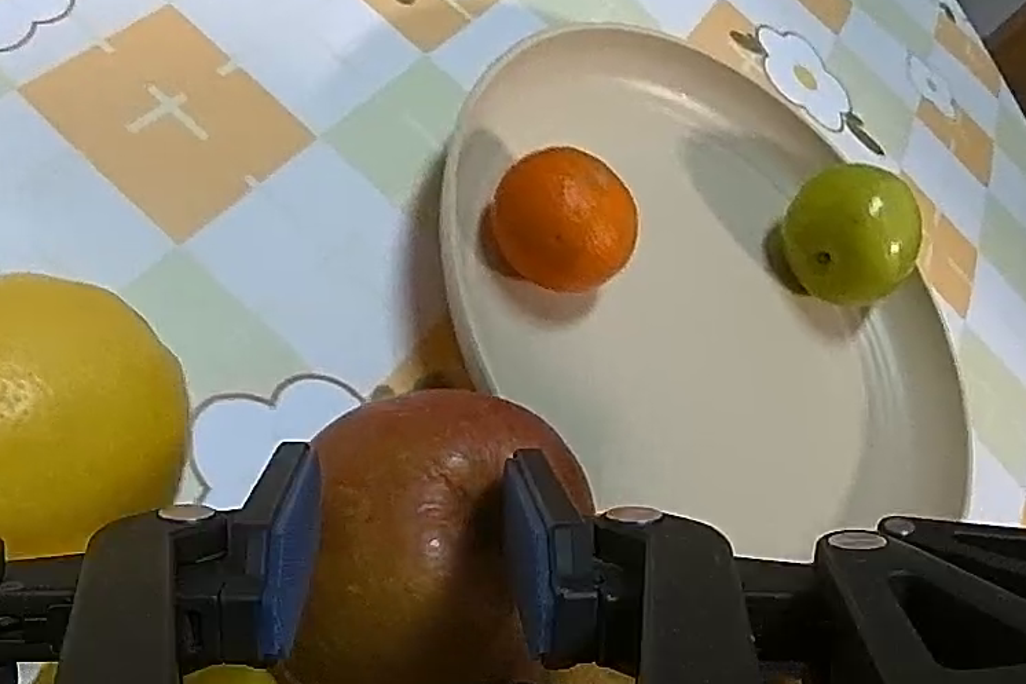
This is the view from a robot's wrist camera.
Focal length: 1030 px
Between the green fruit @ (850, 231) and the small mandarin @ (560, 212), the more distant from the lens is the green fruit.
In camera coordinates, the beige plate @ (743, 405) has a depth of eleven inches.
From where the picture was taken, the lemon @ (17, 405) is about six inches away.
